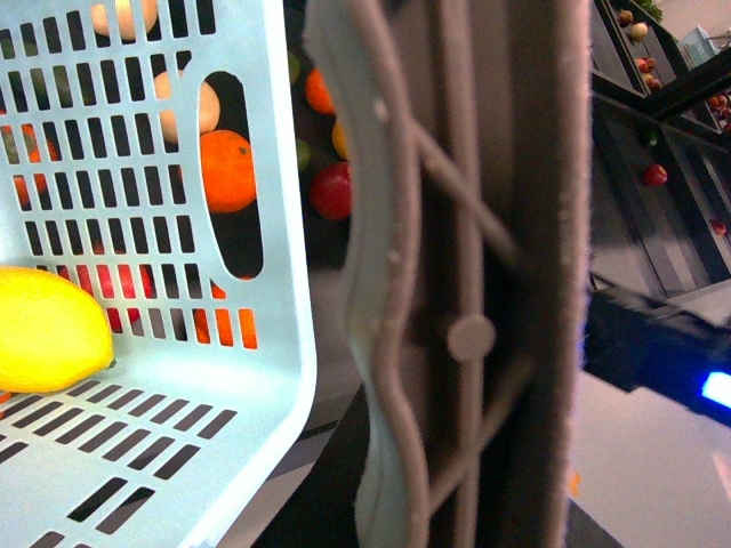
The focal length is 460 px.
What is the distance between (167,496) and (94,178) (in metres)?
0.17

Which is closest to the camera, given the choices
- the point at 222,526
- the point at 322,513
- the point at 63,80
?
the point at 322,513

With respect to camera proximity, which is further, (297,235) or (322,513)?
(297,235)

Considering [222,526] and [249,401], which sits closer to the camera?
[222,526]

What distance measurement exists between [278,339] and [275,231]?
0.06 m

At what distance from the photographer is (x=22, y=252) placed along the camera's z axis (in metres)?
0.28

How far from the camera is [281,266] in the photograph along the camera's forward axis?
229 mm

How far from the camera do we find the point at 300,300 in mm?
236

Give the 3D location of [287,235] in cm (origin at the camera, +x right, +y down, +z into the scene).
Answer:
(-3.6, -2.0, 21.1)

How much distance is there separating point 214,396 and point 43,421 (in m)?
0.09

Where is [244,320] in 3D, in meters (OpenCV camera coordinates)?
(-0.067, 0.023, 0.256)

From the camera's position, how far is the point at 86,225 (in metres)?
0.26

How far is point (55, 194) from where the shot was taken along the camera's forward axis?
0.26m

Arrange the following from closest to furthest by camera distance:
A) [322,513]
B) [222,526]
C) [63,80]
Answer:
[322,513] < [222,526] < [63,80]

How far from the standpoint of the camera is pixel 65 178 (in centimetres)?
25.8

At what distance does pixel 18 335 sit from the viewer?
23.8 centimetres

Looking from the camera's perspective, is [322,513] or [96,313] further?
[96,313]

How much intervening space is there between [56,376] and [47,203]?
0.331ft

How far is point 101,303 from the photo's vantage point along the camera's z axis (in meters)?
0.27

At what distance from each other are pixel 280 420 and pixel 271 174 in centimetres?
12.2

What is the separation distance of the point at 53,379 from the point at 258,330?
0.12m

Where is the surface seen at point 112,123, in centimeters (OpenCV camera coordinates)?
(-13.3, -8.2, 23.9)

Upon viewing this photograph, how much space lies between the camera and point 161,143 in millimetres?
228
